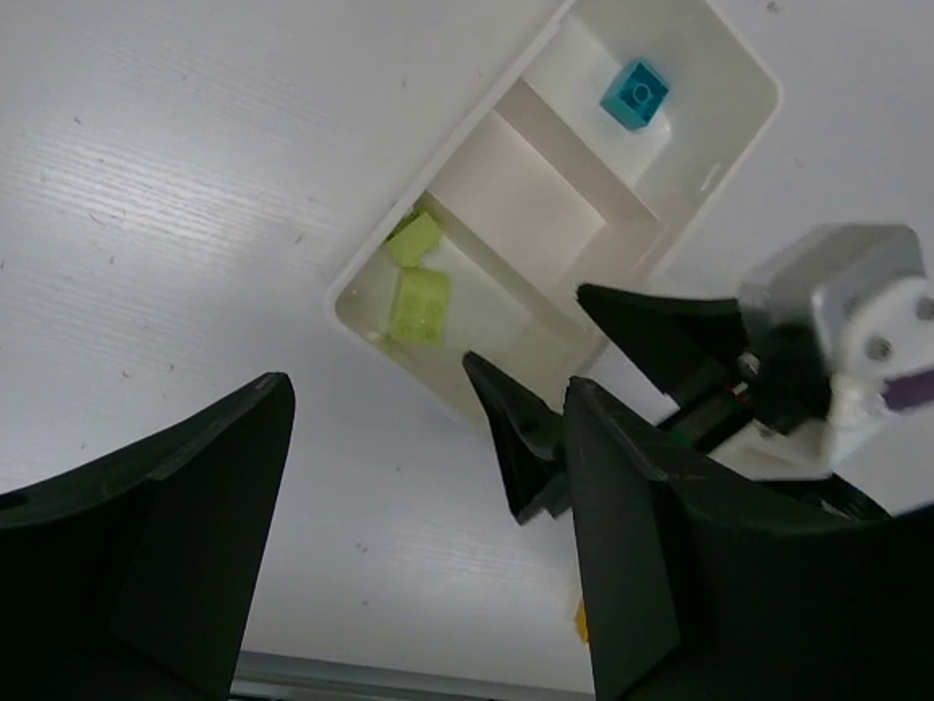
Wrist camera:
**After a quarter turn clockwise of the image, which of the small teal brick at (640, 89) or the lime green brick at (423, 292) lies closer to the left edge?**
The lime green brick.

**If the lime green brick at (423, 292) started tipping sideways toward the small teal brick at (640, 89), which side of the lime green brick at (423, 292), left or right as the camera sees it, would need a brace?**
Right.

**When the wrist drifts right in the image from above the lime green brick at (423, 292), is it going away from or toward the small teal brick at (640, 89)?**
Toward.

